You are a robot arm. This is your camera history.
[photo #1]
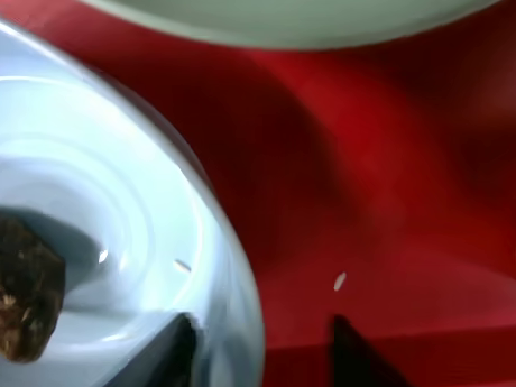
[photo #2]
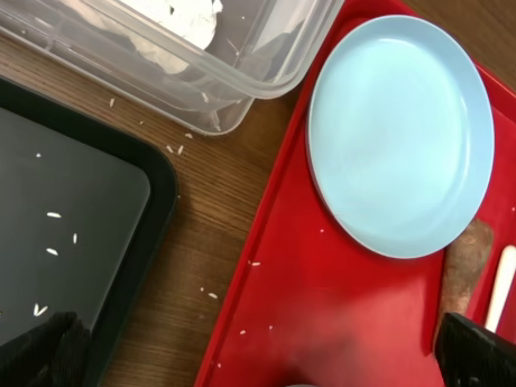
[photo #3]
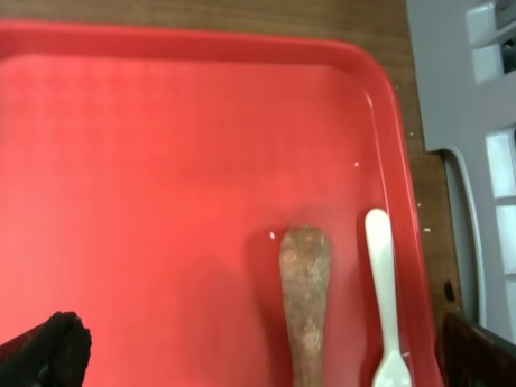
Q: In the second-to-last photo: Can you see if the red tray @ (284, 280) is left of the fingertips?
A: no
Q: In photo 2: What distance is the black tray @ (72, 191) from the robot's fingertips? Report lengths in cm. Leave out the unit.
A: 16.2
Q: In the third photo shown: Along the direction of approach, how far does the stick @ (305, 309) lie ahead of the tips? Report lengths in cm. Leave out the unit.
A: 10.3
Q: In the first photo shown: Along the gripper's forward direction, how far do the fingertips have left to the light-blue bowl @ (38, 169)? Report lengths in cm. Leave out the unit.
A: 2.5
